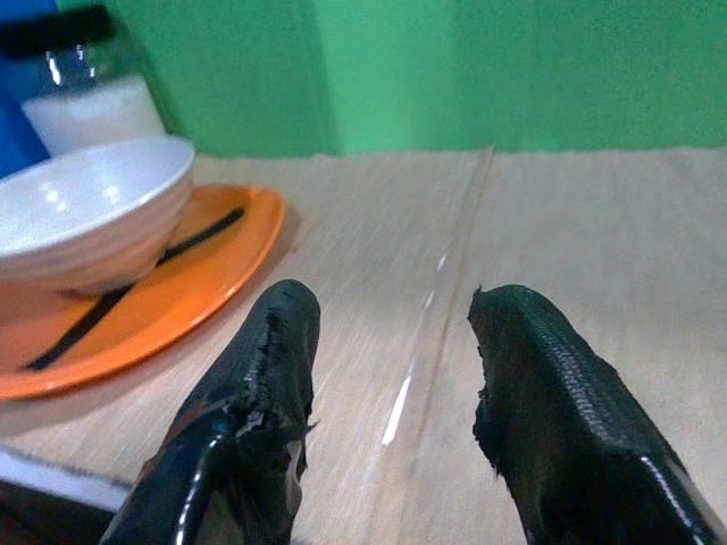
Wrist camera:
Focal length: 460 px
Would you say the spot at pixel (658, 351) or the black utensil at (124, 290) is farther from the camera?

Probably the black utensil at (124, 290).

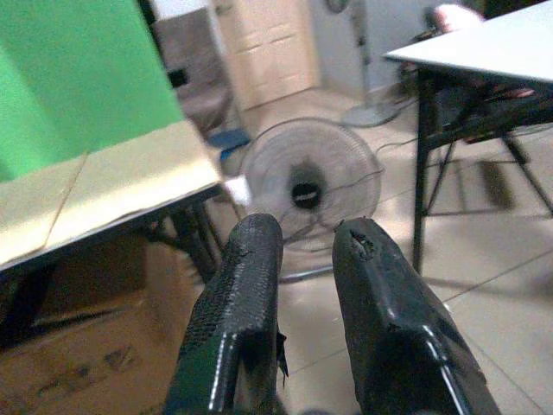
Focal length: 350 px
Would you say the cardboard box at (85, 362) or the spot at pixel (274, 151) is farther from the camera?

Probably the spot at pixel (274, 151).

